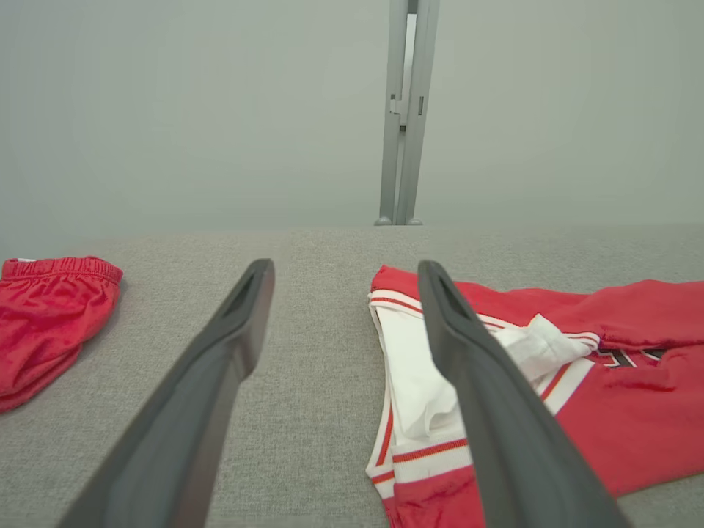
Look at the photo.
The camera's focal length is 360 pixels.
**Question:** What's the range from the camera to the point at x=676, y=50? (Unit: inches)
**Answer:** 27.6

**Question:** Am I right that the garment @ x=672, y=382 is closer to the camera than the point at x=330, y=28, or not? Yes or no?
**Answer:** Yes

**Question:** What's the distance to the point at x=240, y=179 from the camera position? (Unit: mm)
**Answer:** 751

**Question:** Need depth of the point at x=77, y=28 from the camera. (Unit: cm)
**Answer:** 57.8

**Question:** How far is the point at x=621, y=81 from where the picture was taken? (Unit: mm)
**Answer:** 723

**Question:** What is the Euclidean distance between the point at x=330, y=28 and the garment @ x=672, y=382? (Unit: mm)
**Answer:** 684

